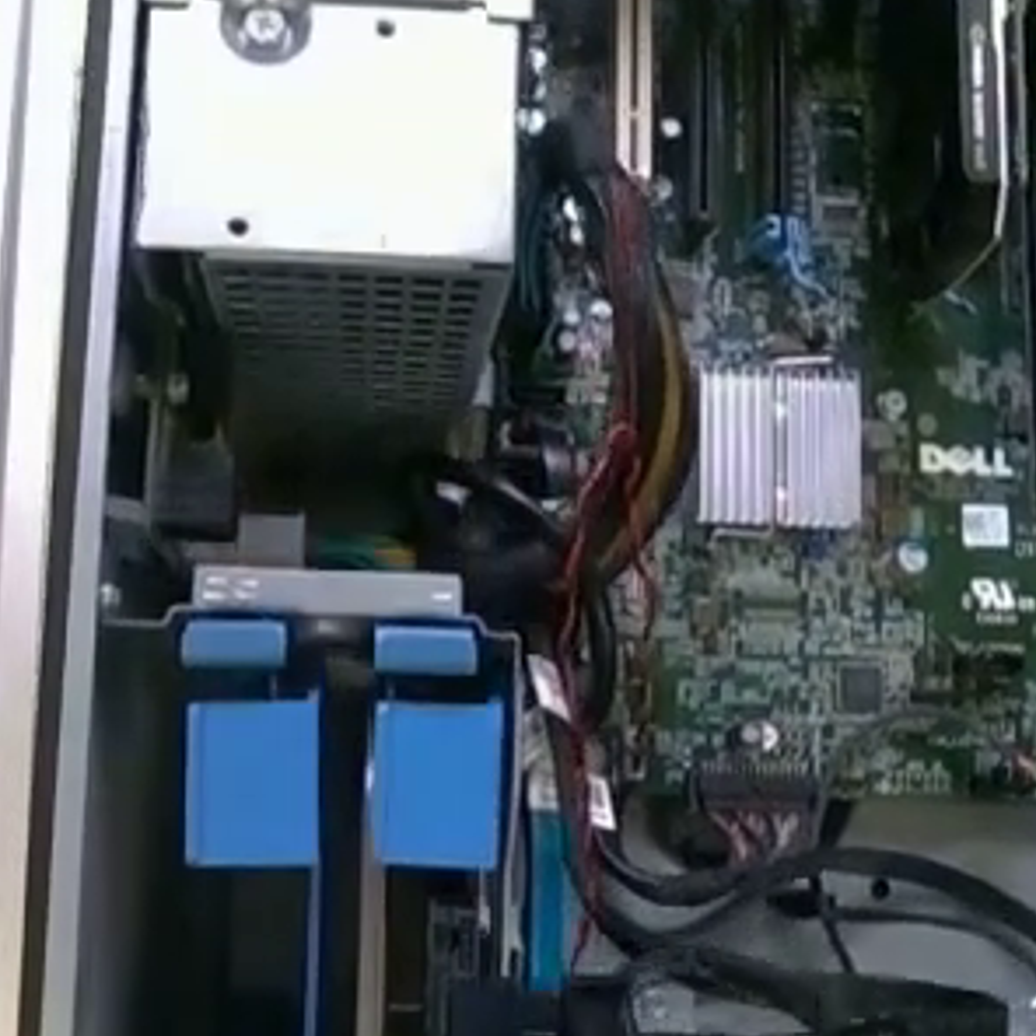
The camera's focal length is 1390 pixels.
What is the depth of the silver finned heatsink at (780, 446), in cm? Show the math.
True span ≈ 4.3 cm
Edges: (780, 369), (780, 526)
Apparent span = 526 − 369 = 157 px
Distance from the camera = focal length × true span / apparent span = 1390 × 4.3 / 157 = 38.1 cm
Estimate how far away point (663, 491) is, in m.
0.31
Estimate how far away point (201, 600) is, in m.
0.23
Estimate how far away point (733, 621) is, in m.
0.37
